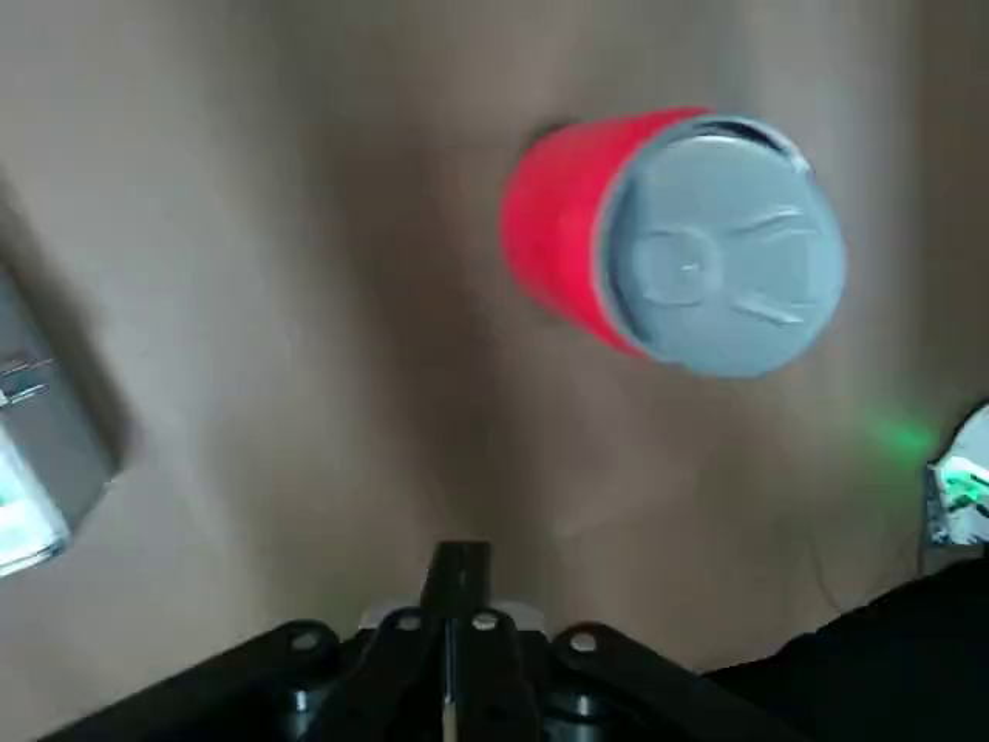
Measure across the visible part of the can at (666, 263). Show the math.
True size: about 16.1 cm
Edges: (640, 355), (711, 113)
Apparent size = sqrt((711 - 640)^2 + (355 - 113)^2) = 252 px
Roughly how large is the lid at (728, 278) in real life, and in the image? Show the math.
True size: about 16.9 cm
Edges: (659, 138), (774, 369)
Apparent size = sqrt((774 - 659)^2 + (369 - 138)^2) = 258 px
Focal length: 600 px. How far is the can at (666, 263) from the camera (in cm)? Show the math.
Depth = focal length * true size / apparent size = 600 * 16.1 / 252 = 38.3 cm
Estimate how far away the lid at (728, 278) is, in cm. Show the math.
Depth = focal length * true size / apparent size = 600 * 16.9 / 258 = 39.3 cm
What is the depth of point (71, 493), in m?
0.460
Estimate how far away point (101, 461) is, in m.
0.520
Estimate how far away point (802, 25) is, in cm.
57.9
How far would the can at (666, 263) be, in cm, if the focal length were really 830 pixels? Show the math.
Depth = focal length * true size / apparent size = 830 * 16.1 / 252 = 53.0 cm
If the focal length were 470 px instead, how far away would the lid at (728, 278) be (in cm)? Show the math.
Depth = focal length * true size / apparent size = 470 * 16.9 / 258 = 30.8 cm
